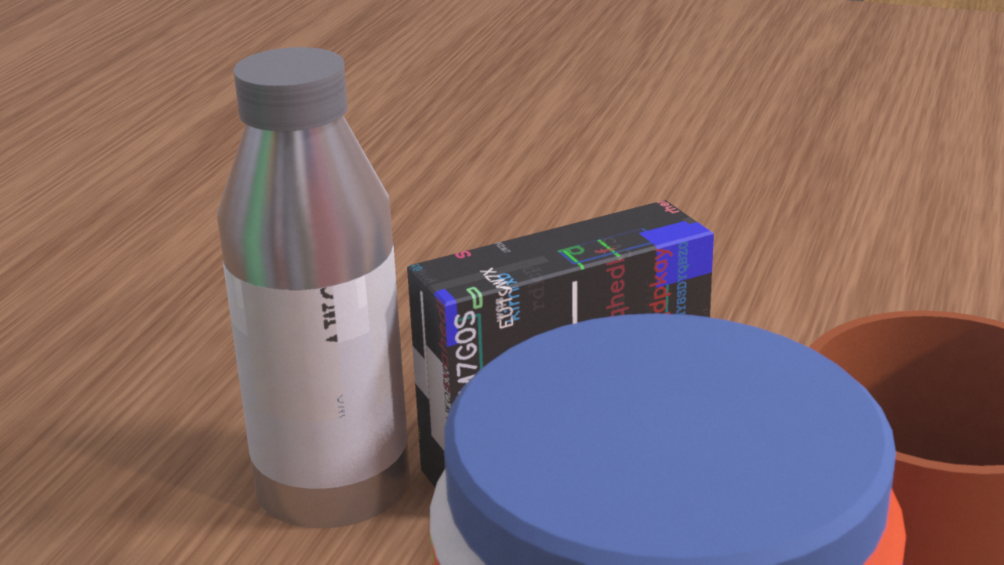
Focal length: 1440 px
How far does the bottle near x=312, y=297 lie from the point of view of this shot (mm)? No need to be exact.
About 400mm.
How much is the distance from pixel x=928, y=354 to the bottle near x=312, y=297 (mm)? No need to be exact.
About 169mm.
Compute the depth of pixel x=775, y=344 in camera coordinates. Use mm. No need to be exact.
About 283mm.
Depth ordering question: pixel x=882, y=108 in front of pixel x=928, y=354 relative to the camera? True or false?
False.
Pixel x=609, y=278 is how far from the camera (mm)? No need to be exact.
About 427mm.
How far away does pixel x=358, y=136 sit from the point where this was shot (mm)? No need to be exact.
About 705mm.
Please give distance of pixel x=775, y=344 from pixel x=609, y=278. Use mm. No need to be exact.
About 146mm.
